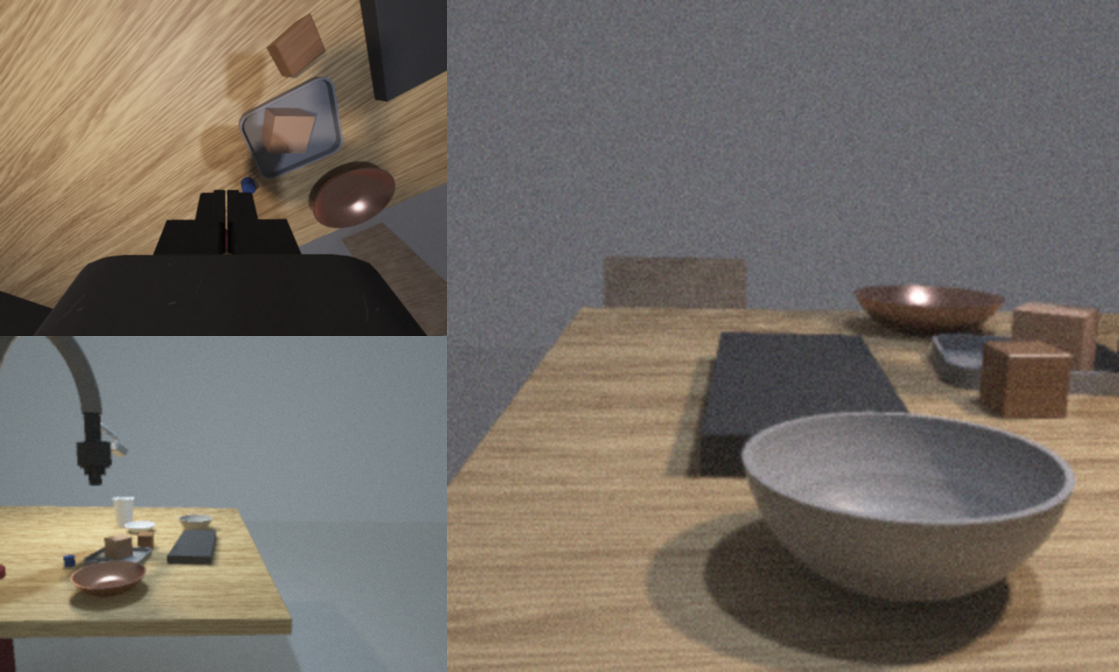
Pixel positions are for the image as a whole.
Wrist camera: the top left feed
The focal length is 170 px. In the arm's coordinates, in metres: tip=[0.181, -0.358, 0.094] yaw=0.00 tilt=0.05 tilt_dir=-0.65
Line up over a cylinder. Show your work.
Cylinder: pixel (248, 185)
Going straight down, the gripper lands at: (220, 123)
Offset right in the picture ≈ 0.043 m
Offset up in the picture ≈ -0.098 m
Picture right, in the arm's axes = (cos(yaw), sin(yaw)) = (cos(0.00), sin(0.00)) = (1.000, 0.000)
Picture up, in the arm's axes = (-sin(yaw), cos(yaw)) = (0.000, 1.000)
Move = offset right * picture right + offset up * picture up = 0.043 * (1.000, 0.000) + (-0.098) * (0.000, 1.000) = (0.043, -0.098) m
Target = tip + move = (0.181, -0.358) + (0.043, -0.098) = (0.224, -0.456) m
Length of the move = sqrt(0.043^2 + (-0.098)^2) = 0.107 m
Lined up to begin with (within 0.02 m)? 0.107 >= 0.02, so no
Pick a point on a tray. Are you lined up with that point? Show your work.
Tray: pixel (321, 133)
Going straight down, the gripper lands at: (220, 123)
Offset right in the picture ≈ 0.157 m
Offset up in the picture ≈ -0.019 m
Picture right, in the arm's axes = (cos(yaw), sin(yaw)) = (cos(0.00), sin(0.00)) = (1.000, 0.000)
Picture up, in the arm's axes = (-sin(yaw), cos(yaw)) = (0.000, 1.000)
Move = offset right * picture right + offset up * picture up = 0.157 * (1.000, 0.000) + (-0.019) * (0.000, 1.000) = (0.157, -0.019) m
Target = tip + move = (0.181, -0.358) + (0.157, -0.019) = (0.338, -0.377) m
Length of the move = sqrt(0.157^2 + (-0.019)^2) = 0.158 m
Lined up (within 0.02 m)? 0.158 >= 0.02, so no
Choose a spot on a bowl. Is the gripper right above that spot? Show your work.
Bowl: pixel (353, 196)
Going straight down, the gripper lands at: (220, 123)
Offset right in the picture ≈ 0.256 m
Offset up in the picture ≈ -0.150 m
Picture right, in the arm's axes = (cos(yaw), sin(yaw)) = (cos(0.00), sin(0.00)) = (1.000, 0.000)
Picture up, in the arm's axes = (-sin(yaw), cos(yaw)) = (0.000, 1.000)
Move = offset right * picture right + offset up * picture up = 0.256 * (1.000, 0.000) + (-0.150) * (0.000, 1.000) = (0.256, -0.150) m
Target = tip + move = (0.181, -0.358) + (0.256, -0.150) = (0.437, -0.508) m
Length of the move = sqrt(0.256^2 + (-0.150)^2) = 0.297 m
Lined up (within 0.02 m)? 0.297 >= 0.02, so no
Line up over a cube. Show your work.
Cube: pixel (286, 130)
Going straight down, the gripper lands at: (220, 123)
Offset right in the picture ≈ 0.081 m
Offset up in the picture ≈ 0.004 m
Picture right, in the arm's axes = (cos(yaw), sin(yaw)) = (cos(0.00), sin(0.00)) = (1.000, 0.000)
Picture up, in the arm's axes = (-sin(yaw), cos(yaw)) = (0.000, 1.000)
Move = offset right * picture right + offset up * picture up = 0.081 * (1.000, 0.000) + 0.004 * (0.000, 1.000) = (0.081, 0.004) m
Target = tip + move = (0.181, -0.358) + (0.081, 0.004) = (0.262, -0.354) m
Length of the move = sqrt(0.081^2 + 0.004^2) = 0.081 m
Lined up to begin with (within 0.02 m)? 0.081 >= 0.02, so no
